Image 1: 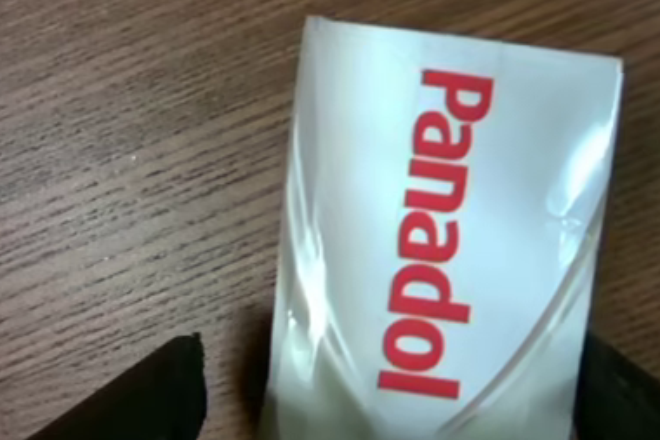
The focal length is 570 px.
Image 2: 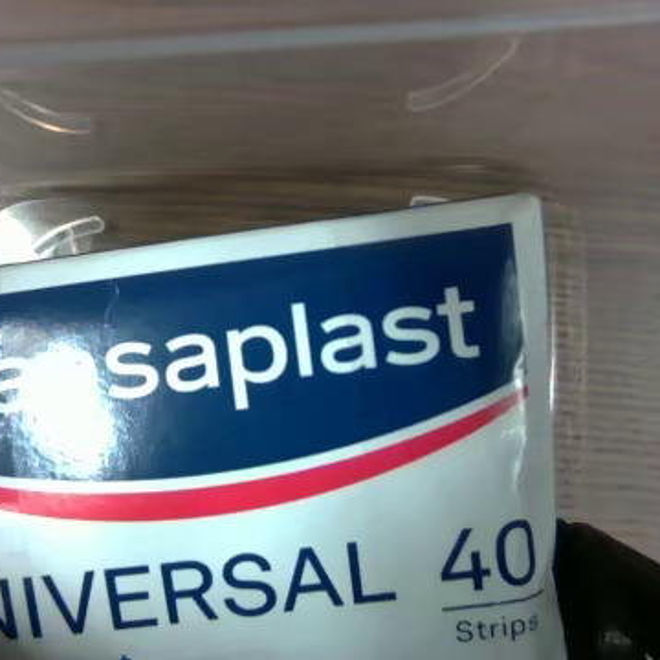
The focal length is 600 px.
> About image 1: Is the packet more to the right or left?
Right.
